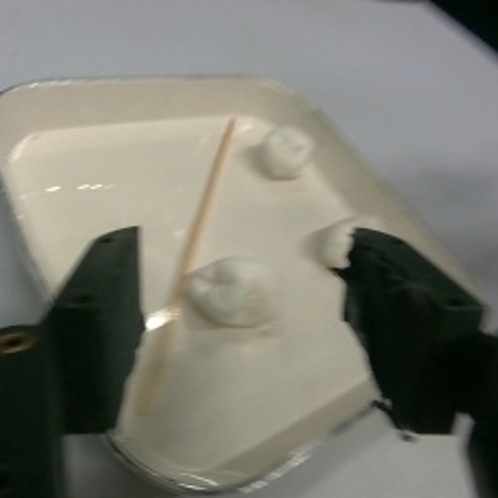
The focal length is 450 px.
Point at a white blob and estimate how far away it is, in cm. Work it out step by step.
Location: (231, 291)
Opposite edges: (189, 292), (274, 292)
Size in pixels = 274 - 189 = 85 px
Actual size ≈ 2.9 cm
Distance from the camera = focal length · actual size / size in pixels = 450 · 2.9 / 85 = 15.4 cm
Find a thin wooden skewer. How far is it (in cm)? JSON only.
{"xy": [150, 380], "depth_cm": 12.9}
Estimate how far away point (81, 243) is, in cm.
15.0
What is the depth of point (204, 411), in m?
0.128
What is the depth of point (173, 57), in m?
0.247
